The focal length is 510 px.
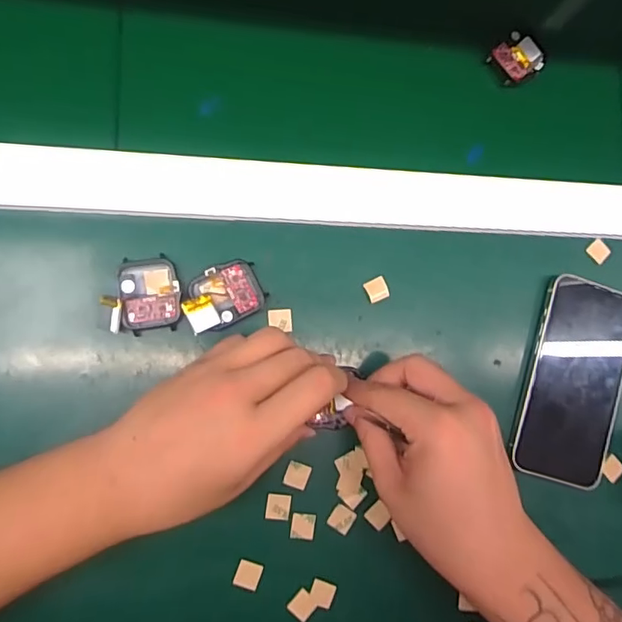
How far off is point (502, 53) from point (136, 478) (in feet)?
1.271

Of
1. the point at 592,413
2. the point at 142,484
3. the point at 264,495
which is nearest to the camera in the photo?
the point at 142,484

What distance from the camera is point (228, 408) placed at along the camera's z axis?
0.866 feet

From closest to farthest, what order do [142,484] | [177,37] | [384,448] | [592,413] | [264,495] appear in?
[142,484], [384,448], [264,495], [592,413], [177,37]

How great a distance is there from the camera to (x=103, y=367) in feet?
1.054

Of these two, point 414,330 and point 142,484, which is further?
point 414,330

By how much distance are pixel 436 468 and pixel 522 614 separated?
90 mm

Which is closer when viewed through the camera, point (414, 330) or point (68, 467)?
point (68, 467)

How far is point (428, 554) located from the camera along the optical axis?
27.7 centimetres

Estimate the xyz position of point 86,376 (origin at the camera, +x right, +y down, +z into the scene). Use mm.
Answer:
(-140, 41, 318)

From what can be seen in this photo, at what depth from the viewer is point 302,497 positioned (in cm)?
33.8

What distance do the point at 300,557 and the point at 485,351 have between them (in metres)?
0.191

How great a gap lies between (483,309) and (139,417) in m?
0.246

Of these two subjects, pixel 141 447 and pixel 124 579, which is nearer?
pixel 141 447

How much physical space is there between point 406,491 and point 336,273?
14.9 cm

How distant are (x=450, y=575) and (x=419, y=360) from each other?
0.387ft

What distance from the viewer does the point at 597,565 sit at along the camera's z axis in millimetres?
371

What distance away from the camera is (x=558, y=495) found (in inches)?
14.41

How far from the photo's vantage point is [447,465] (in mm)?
262

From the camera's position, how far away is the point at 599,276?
1.264 ft

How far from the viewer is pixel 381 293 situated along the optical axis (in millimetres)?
355

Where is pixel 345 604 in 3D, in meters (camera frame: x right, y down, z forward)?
(0.023, 0.195, 0.338)

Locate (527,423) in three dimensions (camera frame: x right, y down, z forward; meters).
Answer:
(0.153, 0.080, 0.359)
